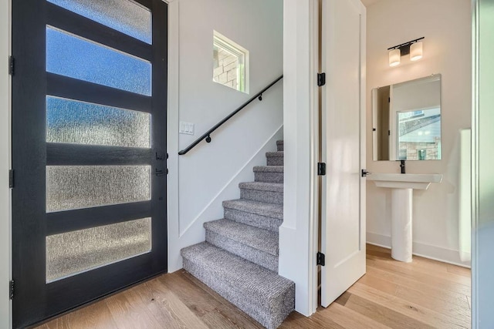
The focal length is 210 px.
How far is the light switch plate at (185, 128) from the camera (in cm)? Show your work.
Endpoints: (178, 128), (194, 128)
True size ≈ 14.8 cm
Size in the image = 194 - 178 = 16 px
Depth = focal length * true size / size in the image = 210 * 14.8 / 16 = 194.2 cm
